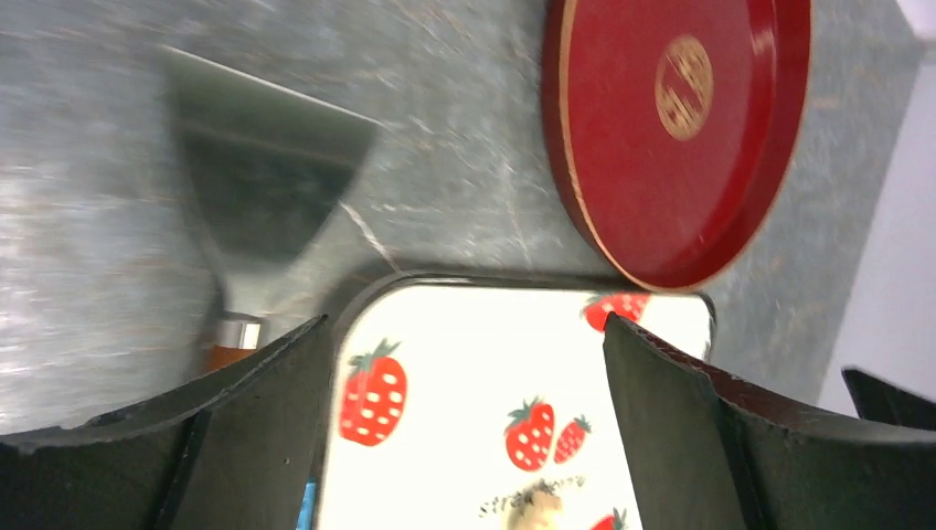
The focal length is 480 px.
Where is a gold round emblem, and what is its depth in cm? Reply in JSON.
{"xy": [683, 69], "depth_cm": 34.9}
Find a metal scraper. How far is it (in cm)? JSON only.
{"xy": [274, 148], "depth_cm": 20.4}
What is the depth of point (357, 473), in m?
0.261
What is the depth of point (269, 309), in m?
0.218
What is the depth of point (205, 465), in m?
0.077
